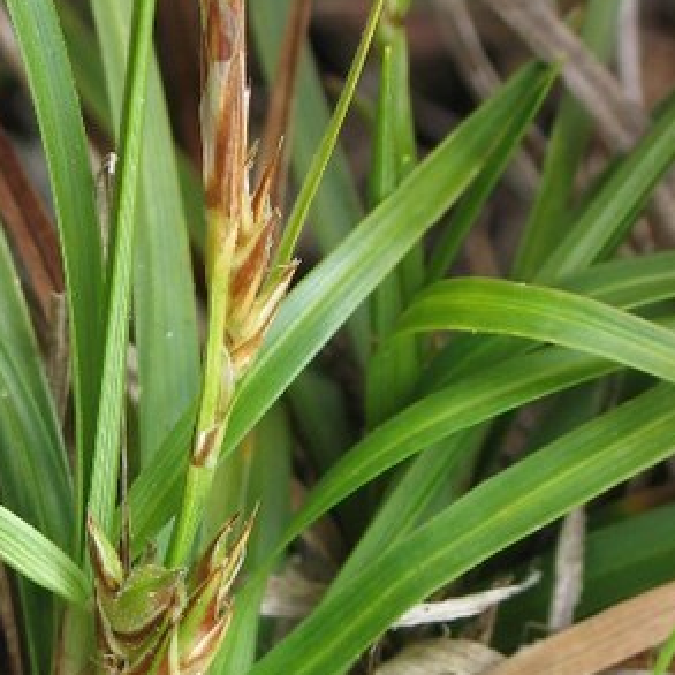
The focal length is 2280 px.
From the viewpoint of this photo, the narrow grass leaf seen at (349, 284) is 13 cm away.
